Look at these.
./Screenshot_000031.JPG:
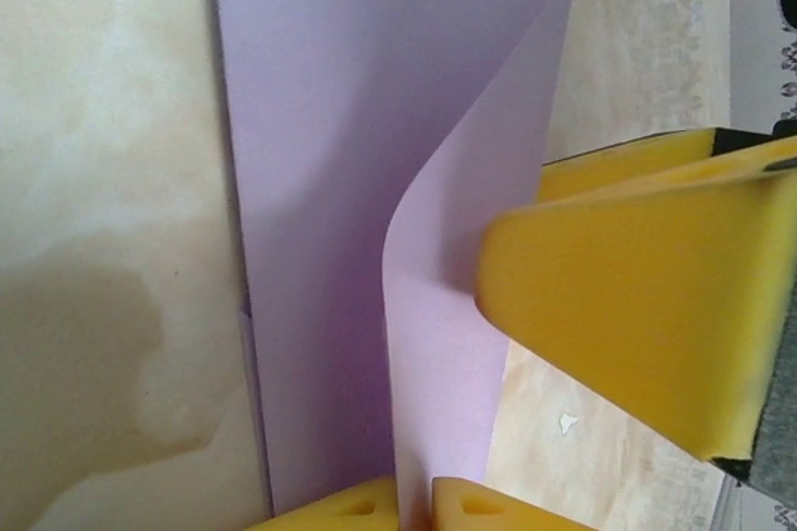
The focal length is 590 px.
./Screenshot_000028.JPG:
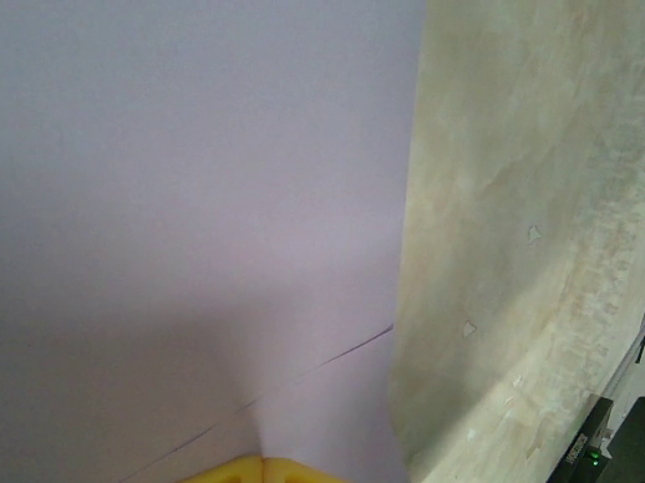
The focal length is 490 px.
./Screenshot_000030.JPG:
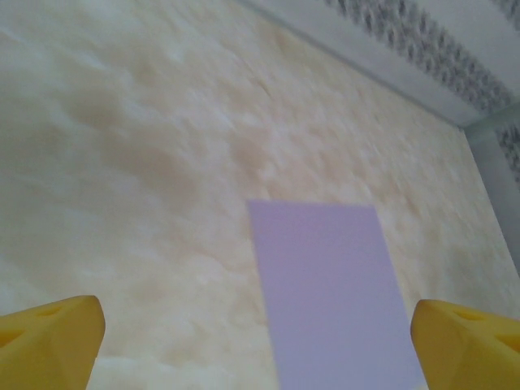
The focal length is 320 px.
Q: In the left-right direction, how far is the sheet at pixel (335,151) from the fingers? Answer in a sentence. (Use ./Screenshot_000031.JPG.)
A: The left/right displacement of the sheet at pixel (335,151) relative to the tool tip is 1.3 cm left.
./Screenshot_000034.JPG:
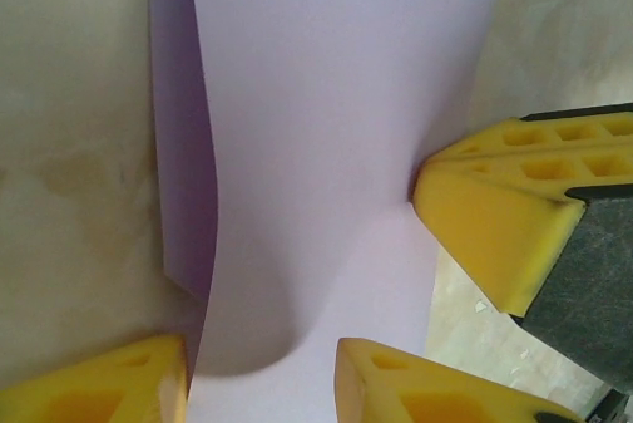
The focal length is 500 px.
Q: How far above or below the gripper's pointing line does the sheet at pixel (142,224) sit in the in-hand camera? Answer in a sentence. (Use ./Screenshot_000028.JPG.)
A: The vertical component of the sheet at pixel (142,224)'s offset from the gripper axis, in the wrist image, is 5.3 cm up.
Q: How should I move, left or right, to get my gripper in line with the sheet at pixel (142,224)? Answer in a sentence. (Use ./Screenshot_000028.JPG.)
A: The side of the gripper that the sheet at pixel (142,224) is on is the left.
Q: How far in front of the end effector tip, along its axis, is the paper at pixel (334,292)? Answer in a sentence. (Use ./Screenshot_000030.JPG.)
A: For the fingertips to be even with the paper at pixel (334,292), the arm must advance 16.4 cm.
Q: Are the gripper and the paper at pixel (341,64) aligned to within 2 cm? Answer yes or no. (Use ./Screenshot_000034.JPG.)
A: No
